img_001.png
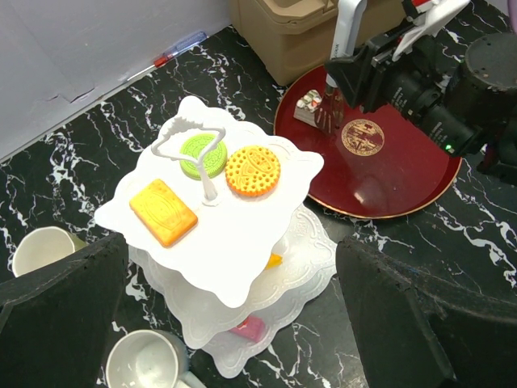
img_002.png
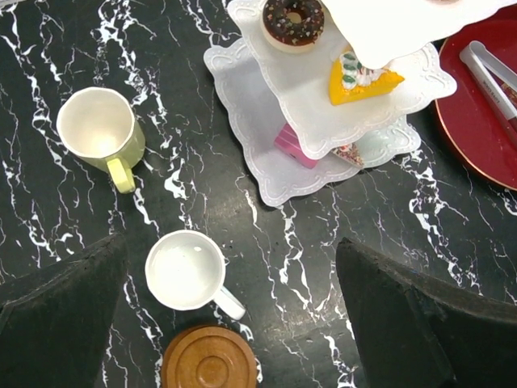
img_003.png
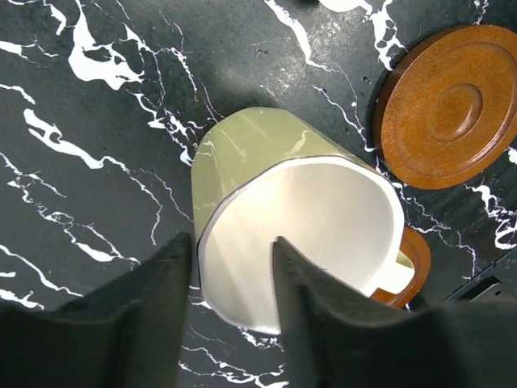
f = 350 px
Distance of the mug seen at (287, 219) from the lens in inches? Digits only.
7.8
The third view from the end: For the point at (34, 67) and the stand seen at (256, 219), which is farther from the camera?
point at (34, 67)
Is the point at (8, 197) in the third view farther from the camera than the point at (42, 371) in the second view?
yes
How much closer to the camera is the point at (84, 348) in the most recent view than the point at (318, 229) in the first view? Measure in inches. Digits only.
14.1
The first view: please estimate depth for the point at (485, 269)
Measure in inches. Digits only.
20.7
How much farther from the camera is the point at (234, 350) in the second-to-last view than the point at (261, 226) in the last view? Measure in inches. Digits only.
9.0
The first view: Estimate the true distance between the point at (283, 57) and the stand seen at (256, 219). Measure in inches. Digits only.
14.5
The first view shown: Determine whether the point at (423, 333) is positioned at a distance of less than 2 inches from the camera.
no
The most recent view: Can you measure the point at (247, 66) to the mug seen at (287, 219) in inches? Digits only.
3.7
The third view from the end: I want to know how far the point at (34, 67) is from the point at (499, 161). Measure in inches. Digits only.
26.2
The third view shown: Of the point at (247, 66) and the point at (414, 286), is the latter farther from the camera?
yes
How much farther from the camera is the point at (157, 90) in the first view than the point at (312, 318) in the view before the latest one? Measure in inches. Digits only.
7.2
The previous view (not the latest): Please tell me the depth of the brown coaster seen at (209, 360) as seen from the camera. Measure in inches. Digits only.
16.5
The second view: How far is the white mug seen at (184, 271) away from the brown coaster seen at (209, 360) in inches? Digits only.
4.4
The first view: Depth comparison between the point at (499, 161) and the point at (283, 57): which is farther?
point at (283, 57)
